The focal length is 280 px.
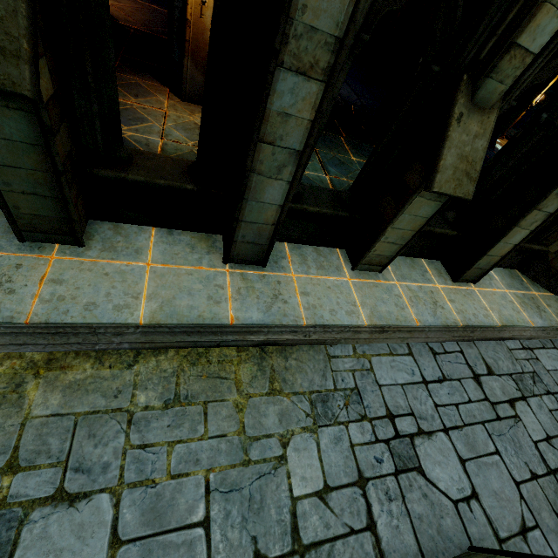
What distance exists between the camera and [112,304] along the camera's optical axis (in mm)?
3451

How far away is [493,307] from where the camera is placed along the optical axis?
6109 millimetres

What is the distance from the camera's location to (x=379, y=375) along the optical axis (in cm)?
445

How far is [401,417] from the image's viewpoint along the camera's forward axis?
13.5 feet

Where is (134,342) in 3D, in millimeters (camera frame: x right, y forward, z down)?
(-1802, 3484, 789)

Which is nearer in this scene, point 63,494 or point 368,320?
point 63,494

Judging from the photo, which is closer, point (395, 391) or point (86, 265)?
point (86, 265)

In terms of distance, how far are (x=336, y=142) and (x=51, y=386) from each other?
758 cm

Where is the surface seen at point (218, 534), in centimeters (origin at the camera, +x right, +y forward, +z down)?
(-59, 272, 250)

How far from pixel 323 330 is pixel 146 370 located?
2536 mm

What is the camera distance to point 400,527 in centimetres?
326

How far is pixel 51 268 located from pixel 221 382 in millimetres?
2552

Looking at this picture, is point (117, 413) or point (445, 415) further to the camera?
point (445, 415)

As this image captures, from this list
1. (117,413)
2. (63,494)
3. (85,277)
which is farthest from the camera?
(85,277)

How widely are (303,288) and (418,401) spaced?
2512mm

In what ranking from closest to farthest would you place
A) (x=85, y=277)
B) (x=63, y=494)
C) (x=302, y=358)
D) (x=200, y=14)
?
(x=63, y=494)
(x=85, y=277)
(x=302, y=358)
(x=200, y=14)

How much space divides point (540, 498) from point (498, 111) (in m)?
5.48

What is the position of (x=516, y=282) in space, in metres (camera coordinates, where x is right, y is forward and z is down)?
(6.07, 7.13, 0.08)

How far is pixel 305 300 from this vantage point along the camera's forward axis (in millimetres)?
4496

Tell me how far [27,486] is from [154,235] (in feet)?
10.2

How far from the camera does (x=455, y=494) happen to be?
12.1ft

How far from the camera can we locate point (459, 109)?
11.4ft

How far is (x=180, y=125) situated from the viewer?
535 centimetres
